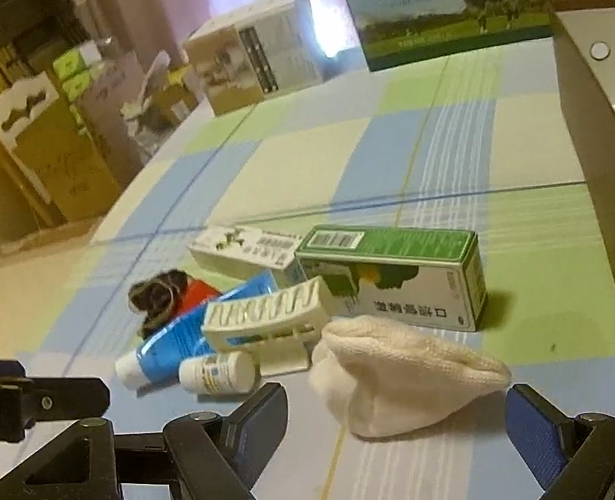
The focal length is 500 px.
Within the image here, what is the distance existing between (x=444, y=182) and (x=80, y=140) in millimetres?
1119

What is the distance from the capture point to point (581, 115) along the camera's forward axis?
311 mm

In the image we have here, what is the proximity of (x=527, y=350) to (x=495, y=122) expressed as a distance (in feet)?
0.922

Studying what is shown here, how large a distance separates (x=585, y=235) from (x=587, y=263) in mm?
29

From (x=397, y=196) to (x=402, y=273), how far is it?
0.156 metres

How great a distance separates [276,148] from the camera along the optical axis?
593 mm

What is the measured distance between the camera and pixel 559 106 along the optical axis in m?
0.449

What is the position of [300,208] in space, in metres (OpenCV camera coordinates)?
(-0.007, -0.039, 0.473)

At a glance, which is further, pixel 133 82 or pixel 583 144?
pixel 133 82

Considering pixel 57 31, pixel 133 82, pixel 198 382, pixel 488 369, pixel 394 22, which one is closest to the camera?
pixel 488 369

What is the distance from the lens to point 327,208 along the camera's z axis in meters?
0.456

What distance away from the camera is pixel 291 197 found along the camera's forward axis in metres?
0.496

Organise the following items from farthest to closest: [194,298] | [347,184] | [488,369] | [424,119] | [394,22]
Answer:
[394,22]
[424,119]
[347,184]
[194,298]
[488,369]

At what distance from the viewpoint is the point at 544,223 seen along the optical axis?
0.336 metres

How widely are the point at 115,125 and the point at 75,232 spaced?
1.102 ft

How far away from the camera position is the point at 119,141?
1316mm

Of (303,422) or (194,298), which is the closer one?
(303,422)

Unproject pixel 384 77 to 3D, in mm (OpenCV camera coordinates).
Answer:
(97, -234, 647)

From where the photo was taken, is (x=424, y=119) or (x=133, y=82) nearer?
(x=424, y=119)

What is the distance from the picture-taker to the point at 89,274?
0.547 m

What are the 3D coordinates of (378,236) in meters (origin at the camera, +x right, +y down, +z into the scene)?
(0.043, -0.008, 0.306)

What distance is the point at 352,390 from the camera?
0.245 meters

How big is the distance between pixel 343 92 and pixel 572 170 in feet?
1.185
